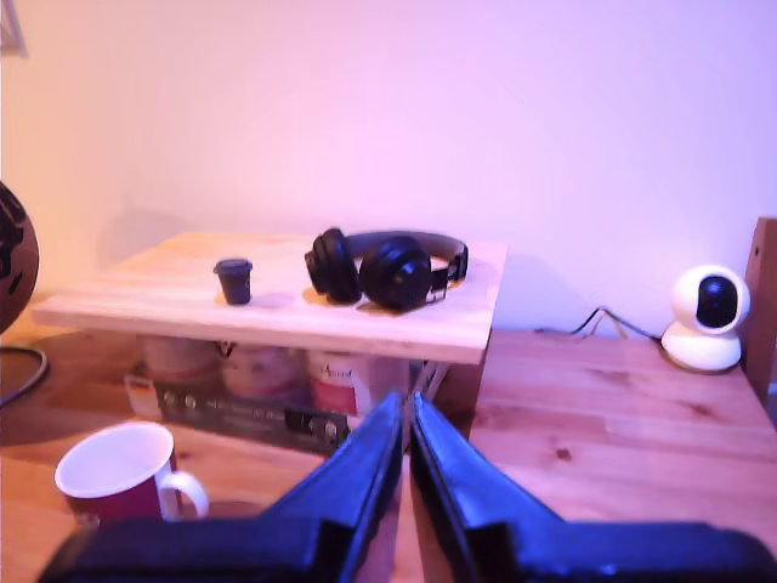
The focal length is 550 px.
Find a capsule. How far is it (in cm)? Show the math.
Position in the image: (234, 281)
Endpoints: (233, 258), (233, 305)
Apparent span = 305 − 258 = 47 px
Real span ≈ 4.7 cm
Depth = focal length × real span ÷ apparent span = 550 × 4.7 ÷ 47 = 55.0 cm
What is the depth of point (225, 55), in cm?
73.6
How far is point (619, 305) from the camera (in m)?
0.74
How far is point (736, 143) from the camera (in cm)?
63.1
